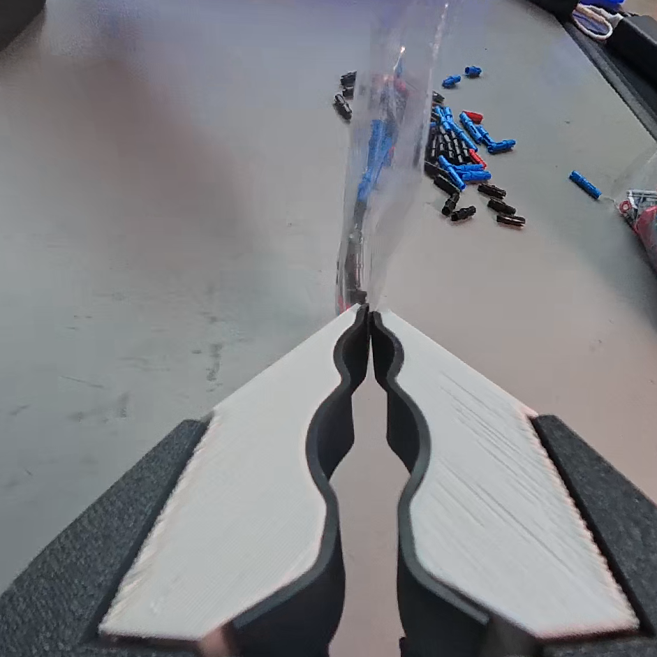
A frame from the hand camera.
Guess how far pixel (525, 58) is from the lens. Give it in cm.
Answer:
approximately 46.7 cm
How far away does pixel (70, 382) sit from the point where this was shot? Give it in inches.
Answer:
approximately 7.1 in
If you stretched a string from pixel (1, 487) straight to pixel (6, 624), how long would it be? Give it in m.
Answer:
approximately 0.105 m
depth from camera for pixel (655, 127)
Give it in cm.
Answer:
approximately 47.5 cm
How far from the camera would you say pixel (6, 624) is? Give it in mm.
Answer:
approximately 65 mm
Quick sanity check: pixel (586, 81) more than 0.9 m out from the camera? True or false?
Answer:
false
